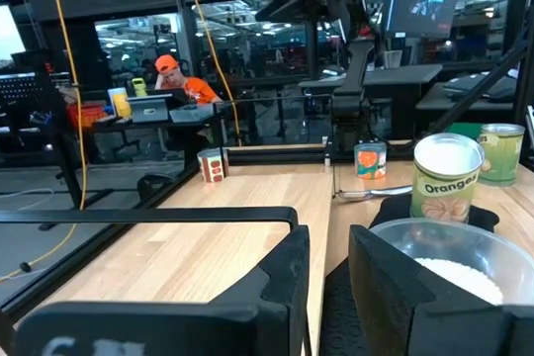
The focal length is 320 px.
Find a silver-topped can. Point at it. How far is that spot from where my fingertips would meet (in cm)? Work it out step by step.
Where the fingertips would meet: pixel (327, 237), depth ≈ 11.0 cm
Silver-topped can: pixel (447, 153), depth ≈ 33.7 cm
Ahead = object depth − fingertip depth = 33.7 − 11.0 = 22.7 cm
Right of the fingertips ≈ 14.8 cm
Down from the fingertips ≈ -4.8 cm
Total distance = √(ahead² + right² + down²) = √(22.7² + 14.8² + (-4.8)²) = 27.5 cm
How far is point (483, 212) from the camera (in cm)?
43.7
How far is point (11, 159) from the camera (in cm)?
404.3
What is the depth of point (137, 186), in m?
0.68
